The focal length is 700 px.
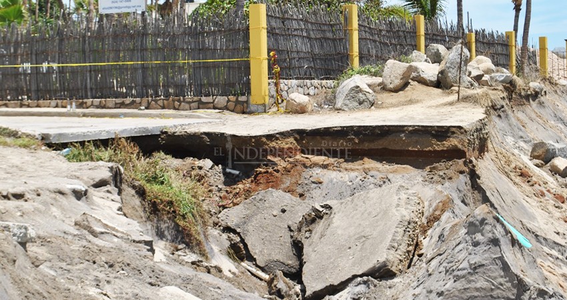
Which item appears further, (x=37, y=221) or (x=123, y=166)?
(x=123, y=166)

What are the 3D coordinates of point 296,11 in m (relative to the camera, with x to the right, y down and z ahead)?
(0.27, -2.88, 14.46)

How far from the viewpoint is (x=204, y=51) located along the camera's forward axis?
1373 cm

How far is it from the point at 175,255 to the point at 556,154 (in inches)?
355

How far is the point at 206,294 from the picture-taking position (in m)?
5.19

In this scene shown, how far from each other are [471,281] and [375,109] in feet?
27.8

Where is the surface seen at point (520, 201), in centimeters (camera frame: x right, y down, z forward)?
(331, 72, 971)

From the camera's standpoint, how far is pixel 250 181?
9.19 metres

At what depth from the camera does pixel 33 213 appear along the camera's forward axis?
5133 millimetres

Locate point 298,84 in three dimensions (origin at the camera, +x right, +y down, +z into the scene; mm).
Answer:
(310, -1358, 14391)

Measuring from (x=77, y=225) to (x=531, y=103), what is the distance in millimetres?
15026

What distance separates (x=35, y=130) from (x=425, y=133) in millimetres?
4772

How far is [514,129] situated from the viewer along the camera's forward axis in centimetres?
1455

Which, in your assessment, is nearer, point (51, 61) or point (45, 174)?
point (45, 174)

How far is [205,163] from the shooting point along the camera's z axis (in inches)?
364

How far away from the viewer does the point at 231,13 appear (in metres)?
13.7

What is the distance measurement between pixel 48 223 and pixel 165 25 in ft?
31.1

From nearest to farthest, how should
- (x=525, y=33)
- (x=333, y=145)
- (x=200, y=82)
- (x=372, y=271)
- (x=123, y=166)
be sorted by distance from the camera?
(x=372, y=271)
(x=123, y=166)
(x=333, y=145)
(x=200, y=82)
(x=525, y=33)

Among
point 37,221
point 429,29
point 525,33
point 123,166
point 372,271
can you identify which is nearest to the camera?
point 37,221

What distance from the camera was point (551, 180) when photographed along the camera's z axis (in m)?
12.0

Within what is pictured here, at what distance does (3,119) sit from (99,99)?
283 cm

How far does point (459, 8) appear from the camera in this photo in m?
24.5

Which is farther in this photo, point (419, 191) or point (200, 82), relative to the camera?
point (200, 82)
